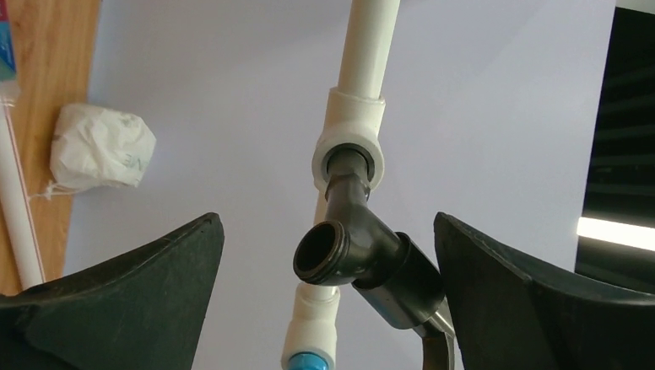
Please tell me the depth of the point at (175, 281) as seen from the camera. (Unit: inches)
4.0

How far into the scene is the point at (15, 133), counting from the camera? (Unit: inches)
17.5

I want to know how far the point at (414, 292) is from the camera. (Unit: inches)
5.0

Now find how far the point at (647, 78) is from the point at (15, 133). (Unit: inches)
96.9

